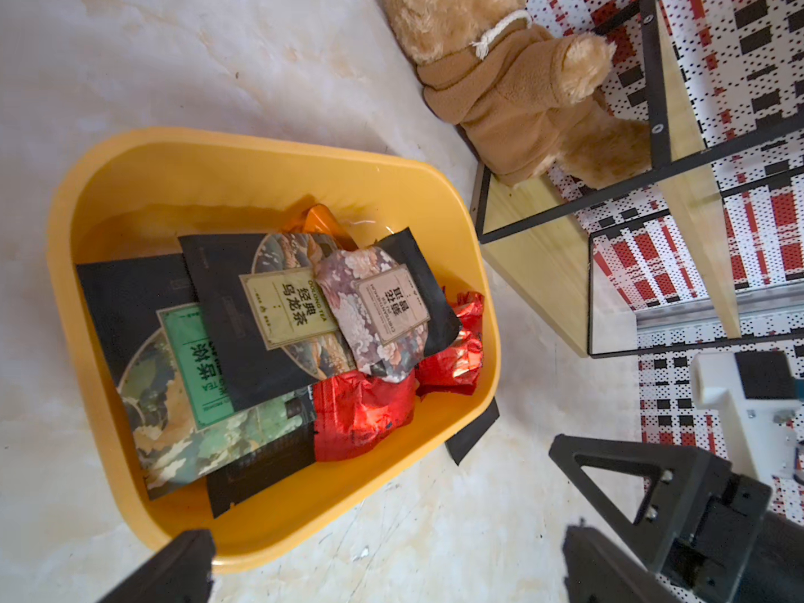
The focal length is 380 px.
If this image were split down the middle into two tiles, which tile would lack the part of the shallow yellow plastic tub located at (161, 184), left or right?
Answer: right
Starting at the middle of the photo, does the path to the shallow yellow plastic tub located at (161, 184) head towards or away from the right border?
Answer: away from
